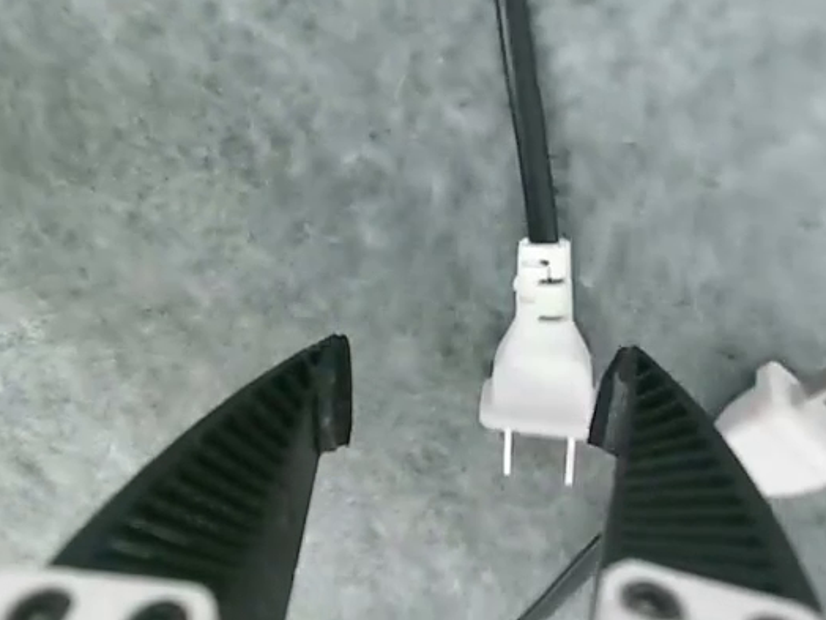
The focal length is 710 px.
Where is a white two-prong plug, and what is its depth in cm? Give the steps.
Position in the image: (539, 373)
Edge pixels: (497, 347), (592, 371)
Apparent span = sqrt((592 - 497)^2 + (371 - 347)^2) = 98 px
True span: about 1.9 cm
Distance = focal length * true span / apparent span = 710 * 1.9 / 98 = 13.8 cm
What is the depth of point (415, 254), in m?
0.147
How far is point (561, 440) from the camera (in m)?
0.156
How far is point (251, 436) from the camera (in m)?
0.100
